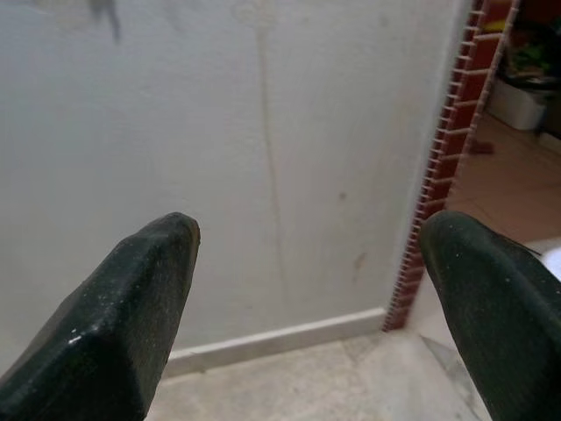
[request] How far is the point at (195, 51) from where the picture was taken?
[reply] 477mm
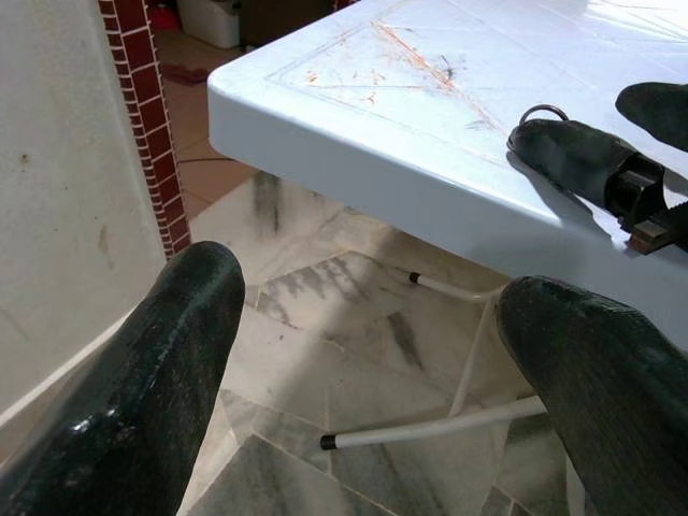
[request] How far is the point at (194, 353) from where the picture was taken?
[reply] 71mm
